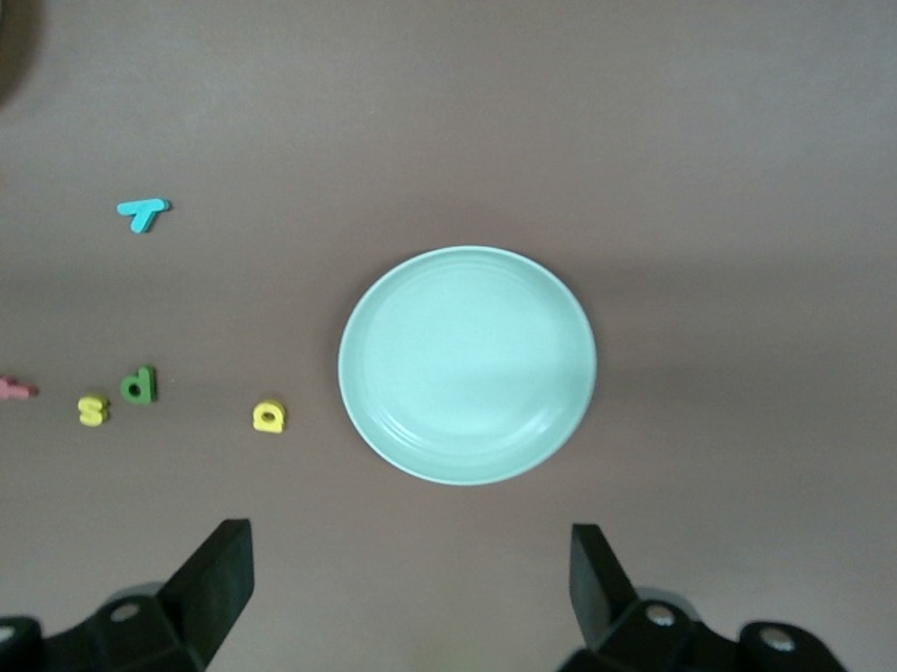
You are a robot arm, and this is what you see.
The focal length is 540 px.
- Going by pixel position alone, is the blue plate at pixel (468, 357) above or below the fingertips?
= above
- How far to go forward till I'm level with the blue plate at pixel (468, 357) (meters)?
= 0.278
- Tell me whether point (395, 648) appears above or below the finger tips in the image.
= below
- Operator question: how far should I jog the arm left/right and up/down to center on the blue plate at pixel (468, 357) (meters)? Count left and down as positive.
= [-0.027, -0.012]
